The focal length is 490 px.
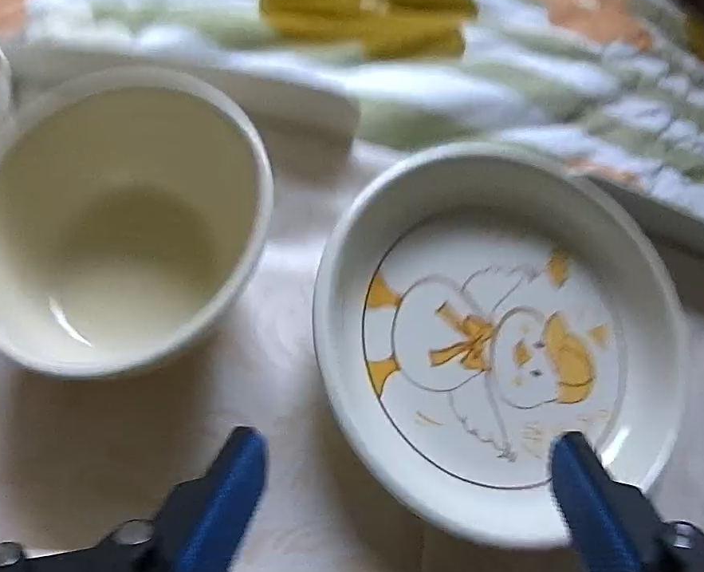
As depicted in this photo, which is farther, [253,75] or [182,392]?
[253,75]

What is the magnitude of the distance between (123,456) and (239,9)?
21.45 inches

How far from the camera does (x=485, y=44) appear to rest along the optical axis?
57.9cm

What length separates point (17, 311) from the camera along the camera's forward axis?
0.14 metres

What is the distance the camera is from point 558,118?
554 mm

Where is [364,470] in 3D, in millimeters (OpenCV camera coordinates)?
(4, 71, 180)

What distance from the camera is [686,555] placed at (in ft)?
0.19

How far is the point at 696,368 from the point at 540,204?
0.14m

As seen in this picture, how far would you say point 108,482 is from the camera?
0.16 meters

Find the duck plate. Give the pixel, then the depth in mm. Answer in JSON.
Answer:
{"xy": [498, 349], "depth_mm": 210}

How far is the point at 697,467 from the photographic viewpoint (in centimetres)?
20.4

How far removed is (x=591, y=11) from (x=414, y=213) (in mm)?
752

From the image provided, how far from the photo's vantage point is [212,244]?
0.609ft

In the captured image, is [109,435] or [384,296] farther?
[384,296]

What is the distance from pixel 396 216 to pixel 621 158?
0.51m

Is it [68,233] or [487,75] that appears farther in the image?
[487,75]

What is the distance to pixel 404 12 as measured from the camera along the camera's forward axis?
1.897 feet

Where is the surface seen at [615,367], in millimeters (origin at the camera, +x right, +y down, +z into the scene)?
(131, 40, 218)
